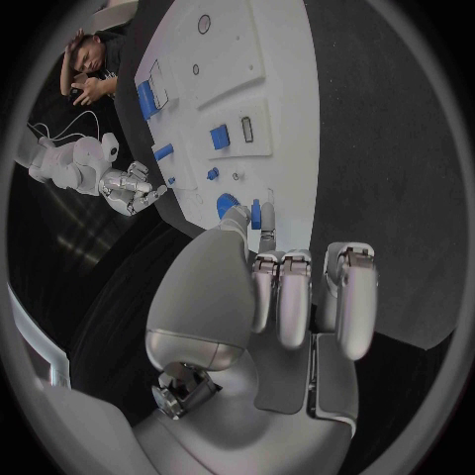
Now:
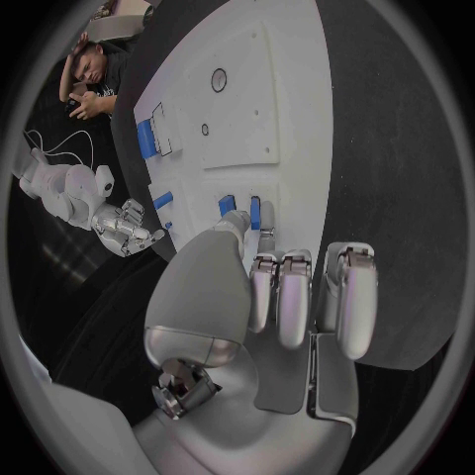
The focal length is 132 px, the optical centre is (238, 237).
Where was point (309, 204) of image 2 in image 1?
[301, 115]
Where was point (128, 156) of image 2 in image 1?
[133, 128]
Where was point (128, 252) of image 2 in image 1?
[133, 211]
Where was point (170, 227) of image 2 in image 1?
[173, 182]
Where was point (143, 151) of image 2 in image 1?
[145, 111]
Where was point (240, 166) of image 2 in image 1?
[230, 94]
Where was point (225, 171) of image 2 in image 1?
[217, 104]
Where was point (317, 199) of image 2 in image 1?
[309, 108]
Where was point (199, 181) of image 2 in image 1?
[195, 123]
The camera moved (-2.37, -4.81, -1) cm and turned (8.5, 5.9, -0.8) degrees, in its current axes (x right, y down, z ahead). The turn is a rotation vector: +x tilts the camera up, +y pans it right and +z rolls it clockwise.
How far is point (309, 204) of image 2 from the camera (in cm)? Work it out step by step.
Same point in image 1: (301, 115)
Lens distortion: too large to triangulate
Depth by eye ~ 12.5 cm
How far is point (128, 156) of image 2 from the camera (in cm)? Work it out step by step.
Same point in image 1: (133, 128)
Lens distortion: too large to triangulate
Depth by eye ~ 36.4 cm
